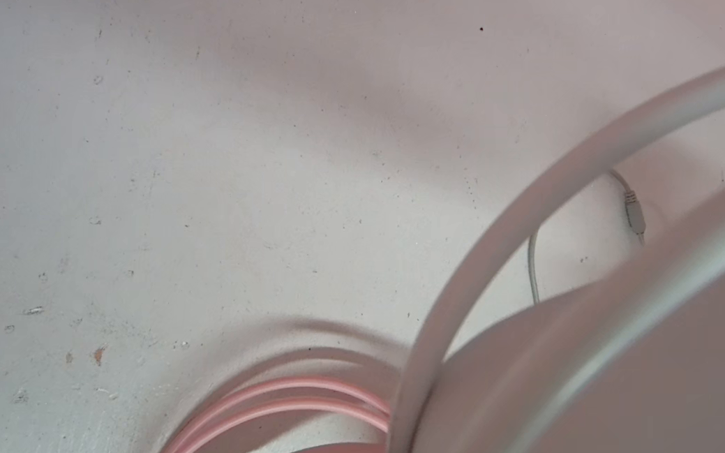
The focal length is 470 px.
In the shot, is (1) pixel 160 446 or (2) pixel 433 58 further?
(2) pixel 433 58

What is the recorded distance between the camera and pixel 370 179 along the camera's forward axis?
29.9 centimetres

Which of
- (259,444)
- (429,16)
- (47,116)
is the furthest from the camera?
(429,16)

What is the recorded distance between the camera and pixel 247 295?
0.28 meters

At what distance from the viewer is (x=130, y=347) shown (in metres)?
0.26

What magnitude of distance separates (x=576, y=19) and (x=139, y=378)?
37.8cm

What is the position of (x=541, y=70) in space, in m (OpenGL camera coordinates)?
(0.137, 0.111, -0.345)

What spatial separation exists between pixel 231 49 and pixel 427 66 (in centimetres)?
12.4

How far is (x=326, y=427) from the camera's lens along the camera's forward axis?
29.6 centimetres

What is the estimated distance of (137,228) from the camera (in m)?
0.25

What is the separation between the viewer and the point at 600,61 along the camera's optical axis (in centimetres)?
36.7

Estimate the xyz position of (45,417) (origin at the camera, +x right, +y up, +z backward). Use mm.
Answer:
(-154, -88, -243)

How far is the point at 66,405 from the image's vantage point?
24.6 cm

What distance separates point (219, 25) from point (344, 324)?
0.18 m

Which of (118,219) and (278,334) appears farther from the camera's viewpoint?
(278,334)

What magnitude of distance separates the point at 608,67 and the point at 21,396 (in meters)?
0.44

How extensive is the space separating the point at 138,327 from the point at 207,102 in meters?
0.12

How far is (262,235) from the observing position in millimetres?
276

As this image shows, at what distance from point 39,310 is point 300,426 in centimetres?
14.9

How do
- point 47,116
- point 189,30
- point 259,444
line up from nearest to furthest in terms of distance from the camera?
point 47,116, point 189,30, point 259,444

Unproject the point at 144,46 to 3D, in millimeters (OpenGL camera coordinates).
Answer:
(-111, 86, -250)

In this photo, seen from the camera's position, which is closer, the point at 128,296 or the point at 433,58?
the point at 128,296

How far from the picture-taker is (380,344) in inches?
12.08
